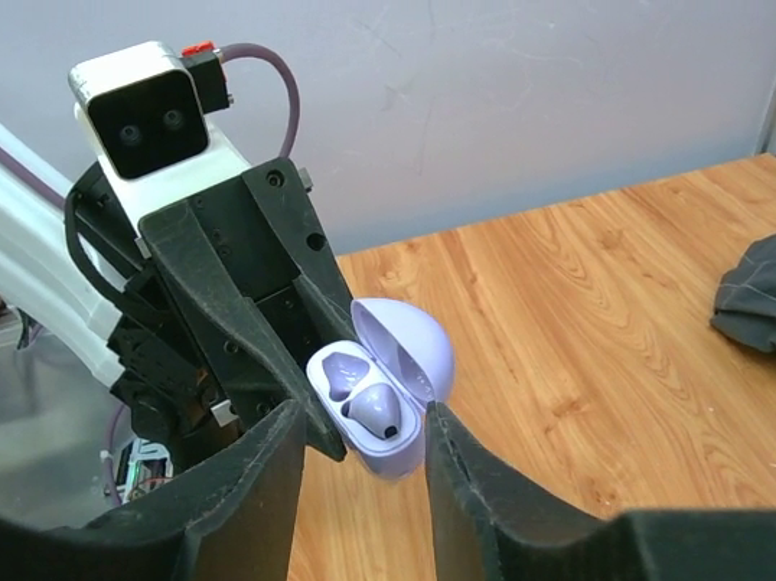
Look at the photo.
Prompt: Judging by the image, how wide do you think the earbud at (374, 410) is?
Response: 0.014 m.

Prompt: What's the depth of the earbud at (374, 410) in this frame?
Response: 0.158 m.

